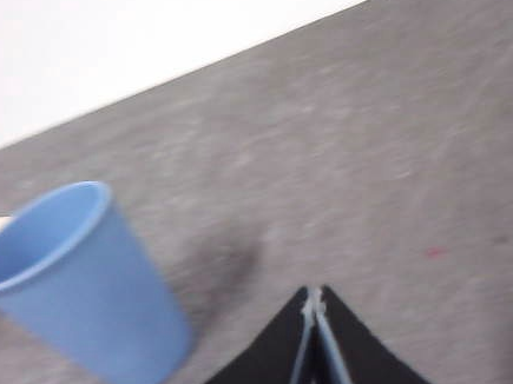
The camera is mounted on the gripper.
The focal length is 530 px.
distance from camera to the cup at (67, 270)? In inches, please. Approx. 9.9 in
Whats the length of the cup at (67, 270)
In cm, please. Approx. 12.7 cm
